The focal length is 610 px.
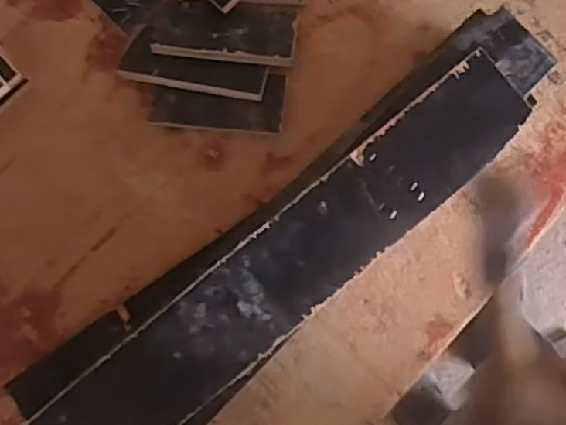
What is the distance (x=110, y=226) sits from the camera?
2.054 feet

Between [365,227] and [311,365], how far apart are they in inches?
7.02

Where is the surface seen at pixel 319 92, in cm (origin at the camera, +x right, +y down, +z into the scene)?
(3.8, -12.4, 61.6)

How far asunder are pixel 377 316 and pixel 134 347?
232 millimetres

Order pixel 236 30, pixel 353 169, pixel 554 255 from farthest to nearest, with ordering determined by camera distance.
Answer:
pixel 554 255 → pixel 236 30 → pixel 353 169

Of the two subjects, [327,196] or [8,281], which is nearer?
[327,196]

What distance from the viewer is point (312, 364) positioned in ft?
1.997

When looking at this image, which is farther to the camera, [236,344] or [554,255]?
[554,255]

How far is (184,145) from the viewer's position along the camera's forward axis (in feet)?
2.051

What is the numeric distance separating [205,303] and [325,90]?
0.820 feet

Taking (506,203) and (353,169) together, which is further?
(506,203)

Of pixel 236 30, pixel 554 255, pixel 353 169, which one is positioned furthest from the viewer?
pixel 554 255

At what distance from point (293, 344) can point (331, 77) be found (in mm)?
272

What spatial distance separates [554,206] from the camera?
0.592m

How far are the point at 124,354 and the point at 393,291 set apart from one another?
256 mm

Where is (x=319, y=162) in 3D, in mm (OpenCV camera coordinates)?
(33, -45, 539)

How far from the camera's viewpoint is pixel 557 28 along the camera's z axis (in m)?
0.590

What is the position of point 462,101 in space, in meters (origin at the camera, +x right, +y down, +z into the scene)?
(0.152, -0.094, 0.495)

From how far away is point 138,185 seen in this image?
62.8 cm

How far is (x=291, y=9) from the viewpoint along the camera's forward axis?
60.5cm

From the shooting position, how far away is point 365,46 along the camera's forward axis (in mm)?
614

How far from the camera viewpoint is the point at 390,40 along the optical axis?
61.3 cm

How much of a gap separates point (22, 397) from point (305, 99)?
386mm
